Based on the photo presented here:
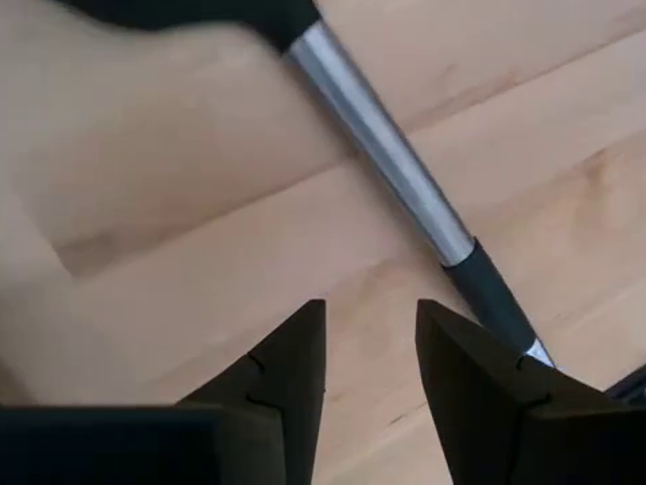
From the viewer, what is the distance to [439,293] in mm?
206

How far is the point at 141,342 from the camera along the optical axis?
0.550 ft

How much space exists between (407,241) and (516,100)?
0.078 meters

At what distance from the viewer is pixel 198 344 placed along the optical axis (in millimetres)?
175

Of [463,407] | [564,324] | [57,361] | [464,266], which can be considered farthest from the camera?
[564,324]

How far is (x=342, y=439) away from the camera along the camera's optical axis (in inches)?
8.42

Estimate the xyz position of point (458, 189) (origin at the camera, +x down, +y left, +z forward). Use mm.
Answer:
(-24, -60, 193)

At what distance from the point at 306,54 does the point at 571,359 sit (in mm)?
228

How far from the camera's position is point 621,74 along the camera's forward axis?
203 millimetres

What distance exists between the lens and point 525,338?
213mm

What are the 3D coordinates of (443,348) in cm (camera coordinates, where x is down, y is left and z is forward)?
(2.1, -2.4, 8.4)

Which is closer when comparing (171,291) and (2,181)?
(2,181)

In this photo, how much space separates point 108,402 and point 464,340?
0.488 feet

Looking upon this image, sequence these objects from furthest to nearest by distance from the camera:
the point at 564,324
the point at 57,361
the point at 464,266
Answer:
the point at 564,324
the point at 464,266
the point at 57,361

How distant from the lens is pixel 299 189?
0.170m

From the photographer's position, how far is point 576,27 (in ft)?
0.617

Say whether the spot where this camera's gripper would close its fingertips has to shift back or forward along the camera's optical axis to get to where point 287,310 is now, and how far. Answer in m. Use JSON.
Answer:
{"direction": "forward", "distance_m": 0.074}

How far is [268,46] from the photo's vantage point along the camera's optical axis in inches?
5.96

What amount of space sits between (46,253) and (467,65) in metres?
0.173

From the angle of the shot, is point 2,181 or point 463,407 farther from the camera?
point 2,181

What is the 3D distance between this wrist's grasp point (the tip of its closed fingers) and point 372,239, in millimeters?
80

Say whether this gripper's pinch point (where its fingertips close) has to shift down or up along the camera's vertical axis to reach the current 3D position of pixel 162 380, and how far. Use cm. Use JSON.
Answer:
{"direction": "down", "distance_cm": 3.5}

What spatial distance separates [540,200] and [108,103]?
0.189 metres

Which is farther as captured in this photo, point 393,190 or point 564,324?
point 564,324

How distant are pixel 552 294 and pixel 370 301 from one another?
0.109 m

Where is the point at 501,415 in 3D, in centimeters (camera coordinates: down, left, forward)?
(2.5, -2.6, 6.2)

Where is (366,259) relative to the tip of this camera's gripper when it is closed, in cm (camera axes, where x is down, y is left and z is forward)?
(-1.3, -0.6, 7.9)
